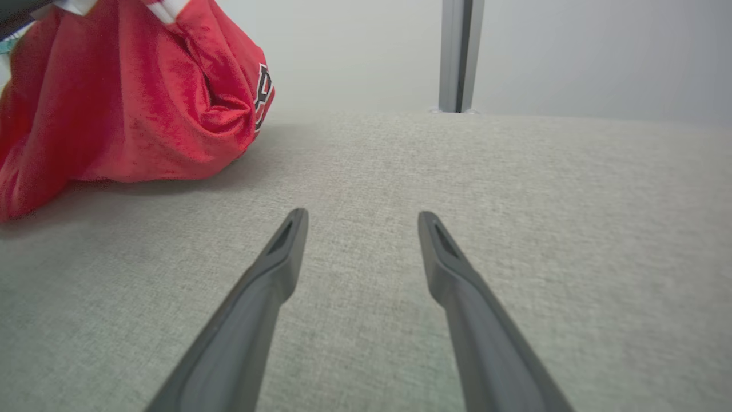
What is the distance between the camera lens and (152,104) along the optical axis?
17.2 cm

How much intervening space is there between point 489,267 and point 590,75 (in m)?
0.515

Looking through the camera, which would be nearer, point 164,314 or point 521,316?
point 521,316

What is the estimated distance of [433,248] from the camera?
89 millimetres

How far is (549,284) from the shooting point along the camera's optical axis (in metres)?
0.124

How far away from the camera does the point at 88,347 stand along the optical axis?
126mm

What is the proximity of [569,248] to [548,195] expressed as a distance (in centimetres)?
4.3

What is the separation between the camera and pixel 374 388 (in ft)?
0.332

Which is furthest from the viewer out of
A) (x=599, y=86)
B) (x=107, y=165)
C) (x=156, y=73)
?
(x=599, y=86)

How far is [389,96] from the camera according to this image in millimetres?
595

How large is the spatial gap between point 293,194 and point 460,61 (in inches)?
18.27

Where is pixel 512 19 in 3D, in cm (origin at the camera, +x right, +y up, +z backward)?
(24.1, 30.1, -44.7)

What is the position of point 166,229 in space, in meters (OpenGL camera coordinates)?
(-0.132, -0.017, -0.184)

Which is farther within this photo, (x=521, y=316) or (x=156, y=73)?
(x=156, y=73)

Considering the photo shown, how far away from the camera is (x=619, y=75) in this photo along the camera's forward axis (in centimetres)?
44.0

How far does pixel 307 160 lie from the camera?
23.4cm

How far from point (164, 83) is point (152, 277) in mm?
116

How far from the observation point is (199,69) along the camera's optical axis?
0.173 meters

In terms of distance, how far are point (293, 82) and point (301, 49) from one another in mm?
78

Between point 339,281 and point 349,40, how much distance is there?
21.57 inches

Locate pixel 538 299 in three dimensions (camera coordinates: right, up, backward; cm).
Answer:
(7.5, -4.1, -11.9)

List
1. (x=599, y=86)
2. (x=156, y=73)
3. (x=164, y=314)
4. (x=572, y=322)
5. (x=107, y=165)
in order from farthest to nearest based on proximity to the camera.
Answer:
(x=599, y=86)
(x=107, y=165)
(x=156, y=73)
(x=164, y=314)
(x=572, y=322)

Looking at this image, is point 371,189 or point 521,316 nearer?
point 521,316
